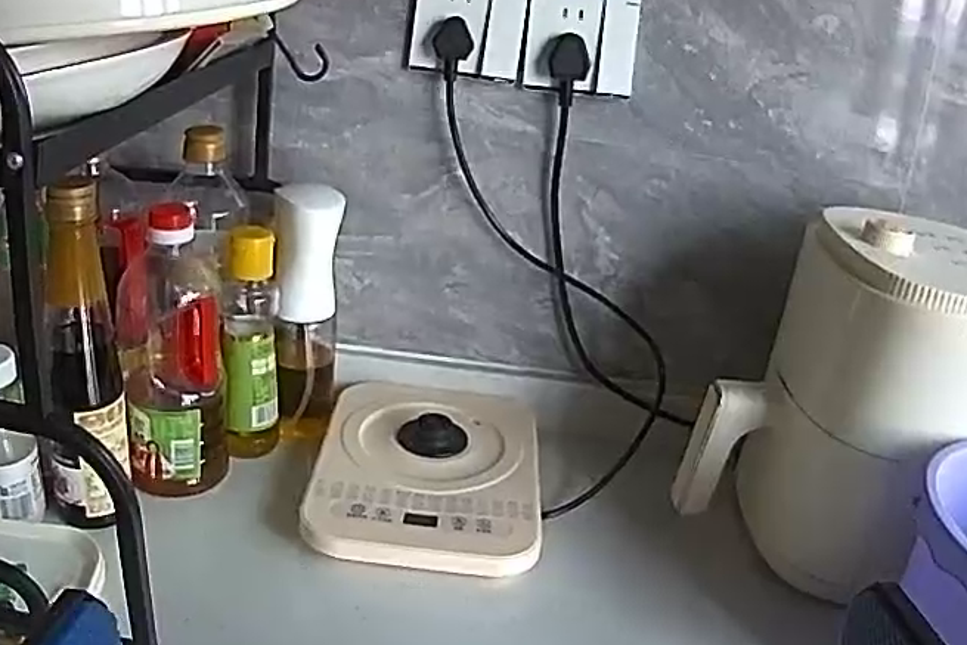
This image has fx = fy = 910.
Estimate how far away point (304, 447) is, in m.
0.745
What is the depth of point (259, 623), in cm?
55.4
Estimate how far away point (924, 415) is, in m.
0.544
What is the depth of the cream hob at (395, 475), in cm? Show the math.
True size ~ 17.1 cm
Endpoints: (315, 466), (539, 492)
Size in pixels = sqrt((539 - 315)**2 + (492 - 466)**2) = 226 px
Distance = focal length * true size / size in pixels = 910 * 17.1 / 226 = 68.9 cm
